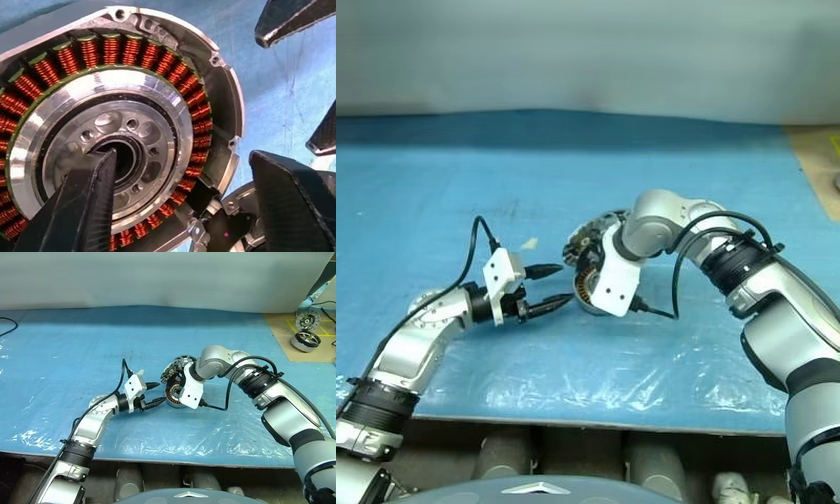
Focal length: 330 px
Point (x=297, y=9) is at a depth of 9 cm.
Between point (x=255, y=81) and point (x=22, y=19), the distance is 11 cm.
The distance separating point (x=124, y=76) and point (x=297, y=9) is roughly 5 cm.
